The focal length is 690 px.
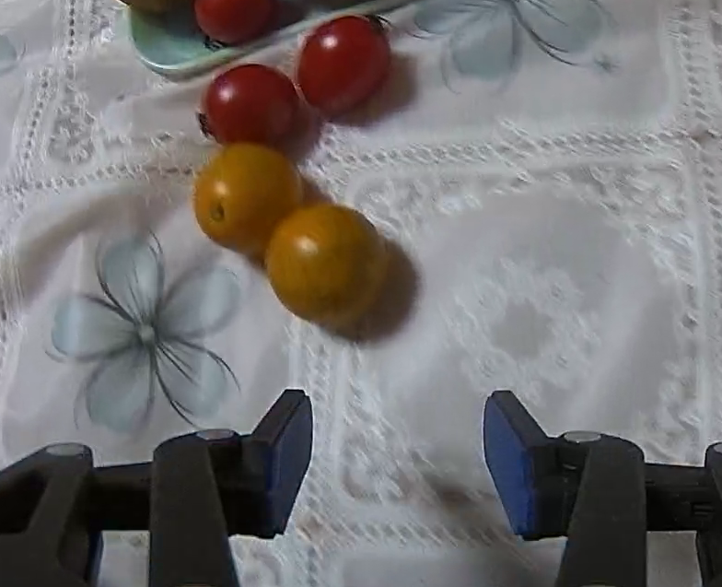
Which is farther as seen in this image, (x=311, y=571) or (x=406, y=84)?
(x=406, y=84)

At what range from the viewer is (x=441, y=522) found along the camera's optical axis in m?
0.208

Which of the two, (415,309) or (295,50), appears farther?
(295,50)

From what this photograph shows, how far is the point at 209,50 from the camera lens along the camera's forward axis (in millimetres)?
266

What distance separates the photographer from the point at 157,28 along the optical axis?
0.889 feet

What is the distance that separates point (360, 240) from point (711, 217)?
116 mm

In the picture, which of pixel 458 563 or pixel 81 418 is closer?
pixel 458 563

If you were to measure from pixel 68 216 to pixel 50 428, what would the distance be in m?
0.081

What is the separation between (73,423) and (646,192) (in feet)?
0.715

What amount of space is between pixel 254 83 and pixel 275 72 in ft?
0.033

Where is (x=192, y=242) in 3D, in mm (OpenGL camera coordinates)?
(-63, 18, -251)

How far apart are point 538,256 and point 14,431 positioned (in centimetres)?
20.3

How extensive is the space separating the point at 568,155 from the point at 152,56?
175 mm

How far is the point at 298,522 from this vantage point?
8.60 inches

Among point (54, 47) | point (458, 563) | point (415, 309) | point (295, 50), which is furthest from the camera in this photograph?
point (54, 47)

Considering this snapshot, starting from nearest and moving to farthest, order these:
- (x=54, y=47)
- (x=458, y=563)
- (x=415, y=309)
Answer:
(x=458, y=563)
(x=415, y=309)
(x=54, y=47)

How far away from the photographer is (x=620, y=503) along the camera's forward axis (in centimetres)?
7.7

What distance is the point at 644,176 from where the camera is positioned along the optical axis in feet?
0.700

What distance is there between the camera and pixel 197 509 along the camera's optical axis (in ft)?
0.259

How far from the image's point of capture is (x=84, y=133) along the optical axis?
0.875ft

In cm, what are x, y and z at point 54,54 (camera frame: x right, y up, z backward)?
(-14.2, 10.6, -27.8)

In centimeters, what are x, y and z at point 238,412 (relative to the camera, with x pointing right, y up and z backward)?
(-4.3, -4.1, -23.4)

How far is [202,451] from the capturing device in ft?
0.315
